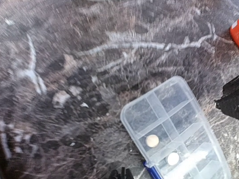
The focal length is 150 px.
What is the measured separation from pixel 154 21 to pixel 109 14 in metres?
0.053

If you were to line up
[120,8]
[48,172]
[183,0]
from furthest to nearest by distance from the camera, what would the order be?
[183,0] → [120,8] → [48,172]

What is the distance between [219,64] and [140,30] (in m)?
0.113

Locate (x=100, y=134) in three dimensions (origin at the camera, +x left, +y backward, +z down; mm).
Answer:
(16, -124, 38)

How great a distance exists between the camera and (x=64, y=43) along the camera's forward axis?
5.57 inches

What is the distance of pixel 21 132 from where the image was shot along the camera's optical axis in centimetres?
11.2

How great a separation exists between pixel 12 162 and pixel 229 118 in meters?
0.239

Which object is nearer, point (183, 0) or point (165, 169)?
point (165, 169)

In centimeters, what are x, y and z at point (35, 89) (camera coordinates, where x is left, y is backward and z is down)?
(7.7, -12.5, -0.1)

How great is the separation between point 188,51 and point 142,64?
2.55 inches

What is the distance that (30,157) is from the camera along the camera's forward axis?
108 millimetres

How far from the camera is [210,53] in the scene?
0.170 metres

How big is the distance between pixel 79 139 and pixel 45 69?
7.2 centimetres

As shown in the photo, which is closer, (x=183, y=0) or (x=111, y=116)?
(x=111, y=116)

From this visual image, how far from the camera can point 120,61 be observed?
0.145 meters

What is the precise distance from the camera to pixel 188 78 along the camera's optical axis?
0.502 feet

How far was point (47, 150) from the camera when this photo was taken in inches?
4.44

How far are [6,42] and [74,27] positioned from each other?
8.1 cm

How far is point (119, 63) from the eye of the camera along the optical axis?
14.4cm

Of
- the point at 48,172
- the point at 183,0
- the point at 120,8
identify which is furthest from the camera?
the point at 183,0

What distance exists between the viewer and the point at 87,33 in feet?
0.486

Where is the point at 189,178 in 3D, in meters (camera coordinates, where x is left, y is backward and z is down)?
(-0.067, -0.117, 0.084)

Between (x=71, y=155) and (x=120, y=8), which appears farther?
(x=120, y=8)
